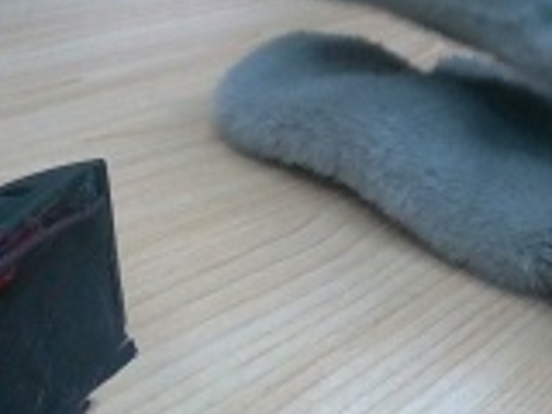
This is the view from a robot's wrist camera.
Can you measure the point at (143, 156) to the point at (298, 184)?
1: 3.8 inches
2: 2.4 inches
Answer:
2
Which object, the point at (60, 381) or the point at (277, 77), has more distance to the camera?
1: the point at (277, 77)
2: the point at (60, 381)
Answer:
1
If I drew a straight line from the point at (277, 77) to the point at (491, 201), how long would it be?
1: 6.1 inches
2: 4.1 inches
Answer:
2
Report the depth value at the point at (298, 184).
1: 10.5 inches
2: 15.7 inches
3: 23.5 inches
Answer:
1
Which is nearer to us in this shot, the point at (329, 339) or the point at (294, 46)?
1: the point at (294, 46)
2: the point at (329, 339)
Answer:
2
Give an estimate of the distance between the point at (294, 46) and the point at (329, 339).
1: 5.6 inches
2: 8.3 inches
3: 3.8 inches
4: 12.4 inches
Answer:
1
